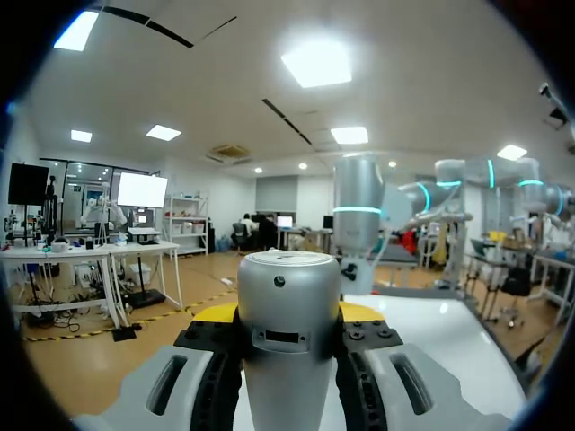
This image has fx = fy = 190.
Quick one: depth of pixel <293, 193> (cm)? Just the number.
542.1
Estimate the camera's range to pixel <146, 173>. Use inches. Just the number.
156.9
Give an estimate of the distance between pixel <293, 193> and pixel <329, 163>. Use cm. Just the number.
138.7
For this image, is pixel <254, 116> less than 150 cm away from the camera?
No
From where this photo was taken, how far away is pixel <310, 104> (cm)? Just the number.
227.1
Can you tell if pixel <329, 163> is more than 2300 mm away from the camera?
Yes
